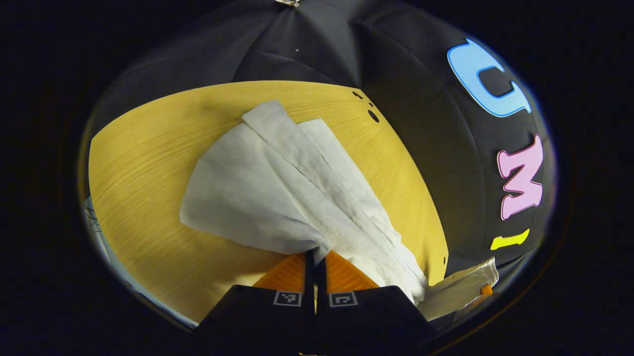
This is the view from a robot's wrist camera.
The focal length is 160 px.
estimated depth of the trousers located at (277, 188): 13.9cm
the spot at (354, 84) depth: 49.8cm
the spot at (440, 135) z-depth: 40.2cm
